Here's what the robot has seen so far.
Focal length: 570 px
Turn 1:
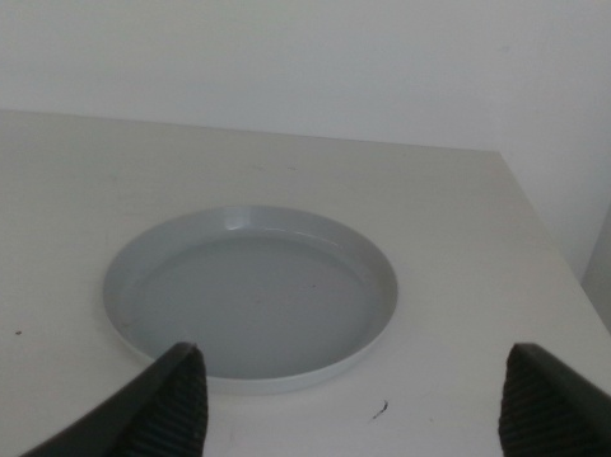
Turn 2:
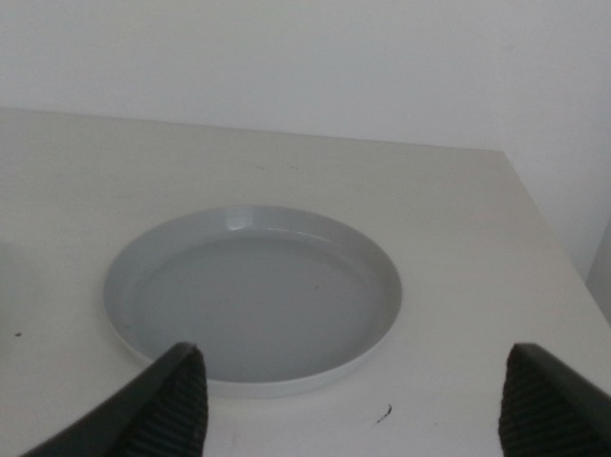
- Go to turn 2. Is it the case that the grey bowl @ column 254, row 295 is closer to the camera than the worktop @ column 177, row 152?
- yes
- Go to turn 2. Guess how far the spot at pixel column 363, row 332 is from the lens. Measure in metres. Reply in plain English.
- From the lens, the spot at pixel column 363, row 332 is about 0.37 m away.
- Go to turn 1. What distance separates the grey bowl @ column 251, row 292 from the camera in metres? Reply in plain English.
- Measured from the camera, the grey bowl @ column 251, row 292 is 0.40 m away.
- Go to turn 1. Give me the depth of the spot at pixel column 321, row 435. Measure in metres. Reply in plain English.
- The distance from the camera to the spot at pixel column 321, row 435 is 0.30 m.
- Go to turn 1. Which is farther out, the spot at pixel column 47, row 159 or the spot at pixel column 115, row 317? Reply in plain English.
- Out of the spot at pixel column 47, row 159 and the spot at pixel column 115, row 317, the one further from the camera is the spot at pixel column 47, row 159.
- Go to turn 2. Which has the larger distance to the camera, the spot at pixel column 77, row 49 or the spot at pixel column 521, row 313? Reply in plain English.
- Depth comparison of the spot at pixel column 77, row 49 and the spot at pixel column 521, row 313: the farther is the spot at pixel column 77, row 49.
